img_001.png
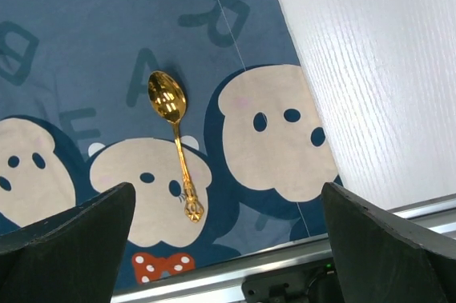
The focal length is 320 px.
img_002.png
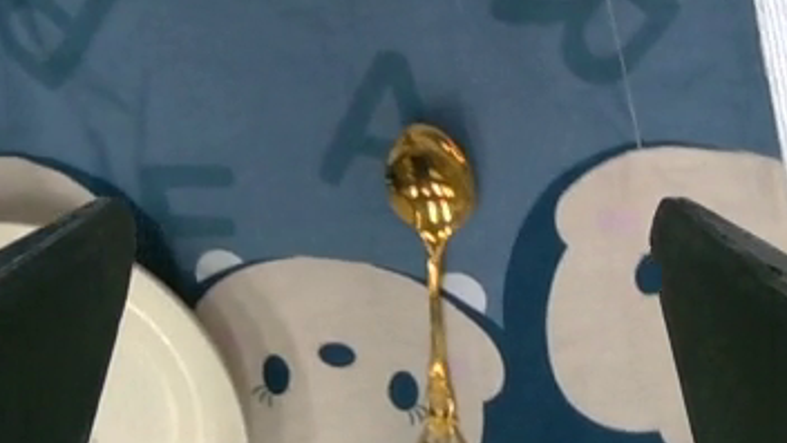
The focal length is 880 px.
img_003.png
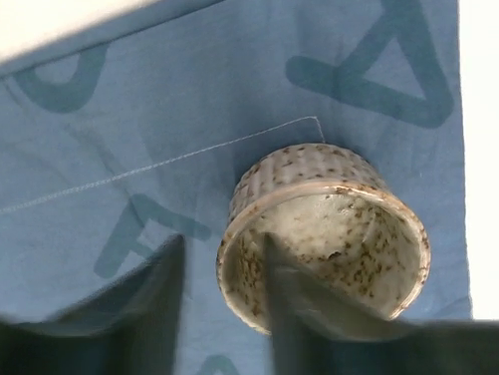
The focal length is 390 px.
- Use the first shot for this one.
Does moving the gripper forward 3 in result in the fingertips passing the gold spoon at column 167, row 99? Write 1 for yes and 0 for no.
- 0
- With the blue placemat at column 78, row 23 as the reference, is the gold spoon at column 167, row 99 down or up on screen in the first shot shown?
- down
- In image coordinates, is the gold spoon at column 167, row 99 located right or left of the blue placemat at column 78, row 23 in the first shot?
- right
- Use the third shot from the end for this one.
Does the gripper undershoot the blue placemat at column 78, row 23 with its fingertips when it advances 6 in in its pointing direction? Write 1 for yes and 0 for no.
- 1
